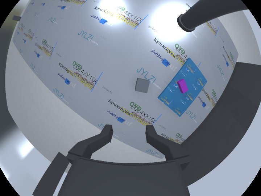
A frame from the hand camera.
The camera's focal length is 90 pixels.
camera range to the book at (174,92) = 34.9cm
lens-to-block at (182,86) distance = 31.8cm
measured depth of the cube at (142,85) = 31.1cm
distance from camera to the surface at (143,58) = 32.2cm
distance from camera to the surface at (116,2) = 23.8cm
